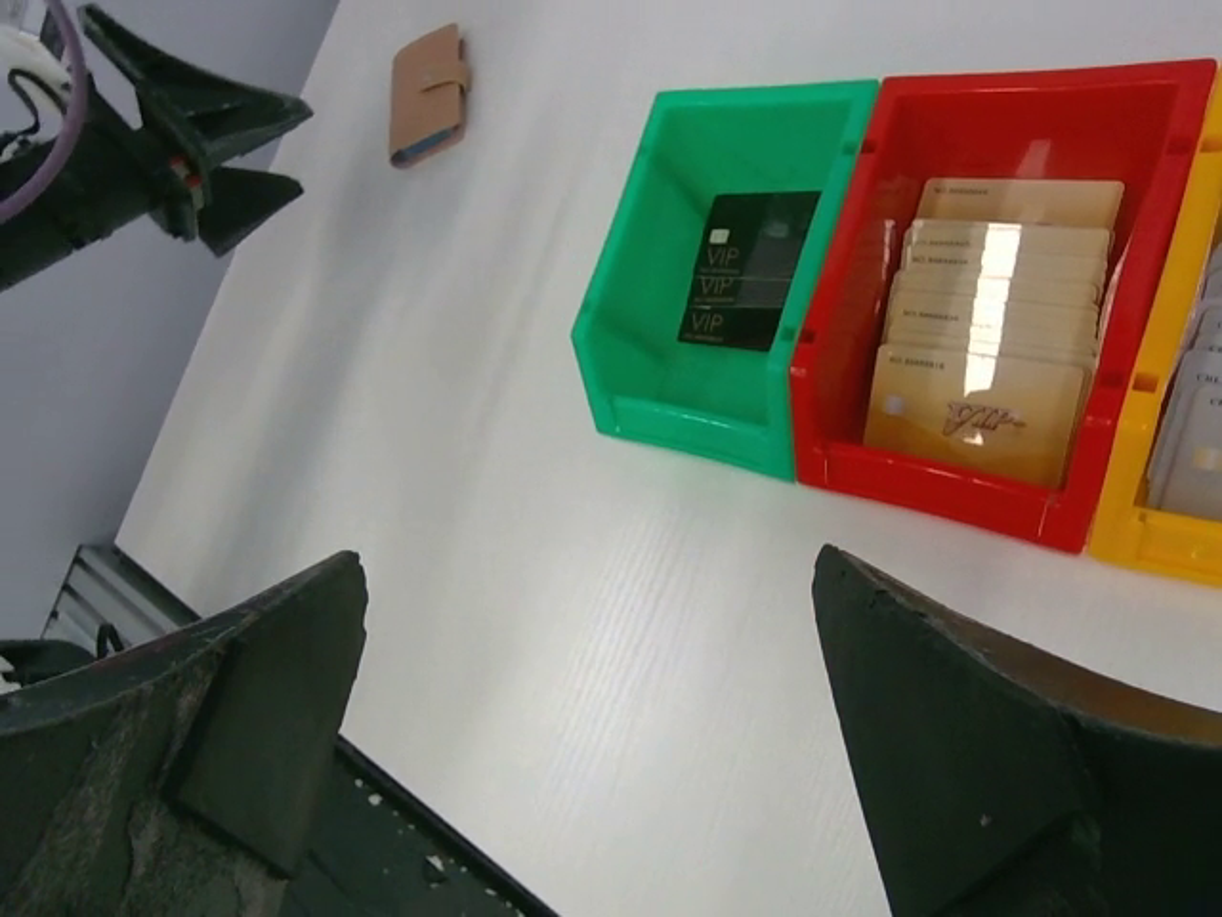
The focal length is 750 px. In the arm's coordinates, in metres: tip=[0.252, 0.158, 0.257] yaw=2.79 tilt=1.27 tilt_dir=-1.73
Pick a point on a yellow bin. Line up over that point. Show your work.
Yellow bin: at (1135, 535)
Where the gripper would land: (868, 658)
Gap right in the picture ≈ 0.110 m
Gap up in the picture ≈ 0.036 m
Picture right, in the arm's axes = (cos(yaw), sin(yaw)) = (cos(2.79), sin(2.79)) = (-0.939, 0.344)
Picture up, in the arm's axes = (-sin(yaw), cos(yaw)) = (-0.344, -0.939)
Move = gap right * picture right + gap up * picture up = 0.110 * (-0.939, 0.344) + 0.036 * (-0.344, -0.939) = (-0.116, 0.004) m
Target = tip + move = (0.252, 0.158) + (-0.116, 0.004) = (0.136, 0.162) m
Distance to move = sqrt((-0.116)^2 + 0.004^2) = 0.116 m
Lined up to begin with (within 0.02 m)? 0.116 >= 0.02, so no
